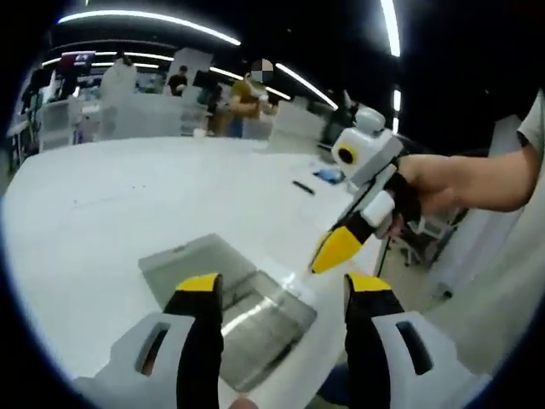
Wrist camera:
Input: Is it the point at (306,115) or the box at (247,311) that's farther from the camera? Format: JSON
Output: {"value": "point at (306,115)"}
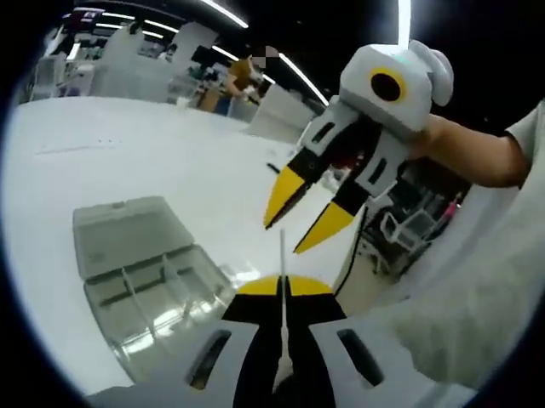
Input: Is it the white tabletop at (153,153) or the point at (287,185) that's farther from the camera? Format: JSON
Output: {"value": "white tabletop at (153,153)"}
